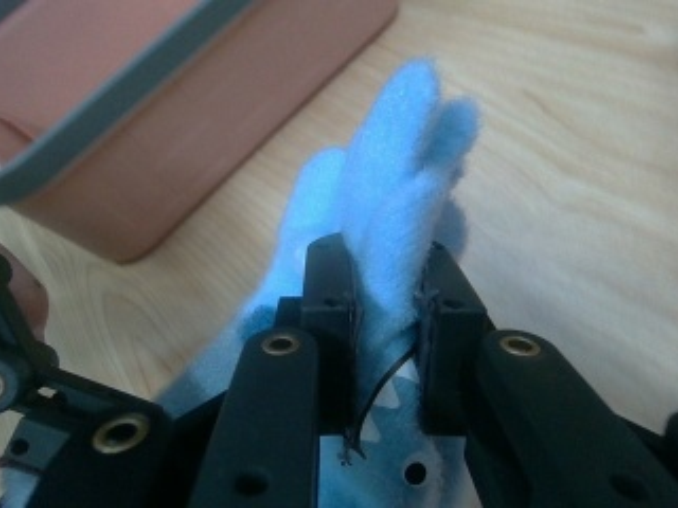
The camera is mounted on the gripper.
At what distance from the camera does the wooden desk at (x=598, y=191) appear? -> 19.2 cm
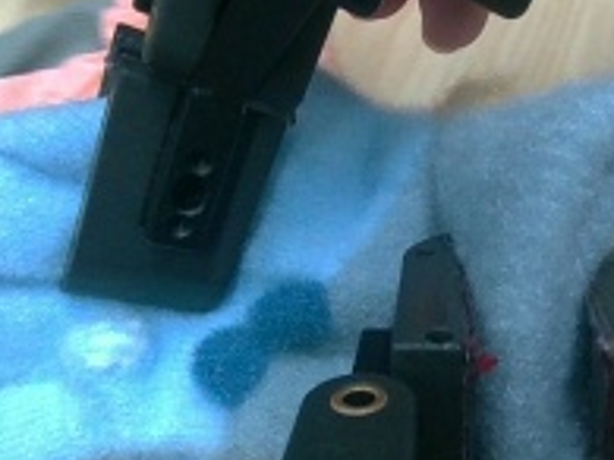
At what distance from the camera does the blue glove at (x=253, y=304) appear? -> 11.0 cm
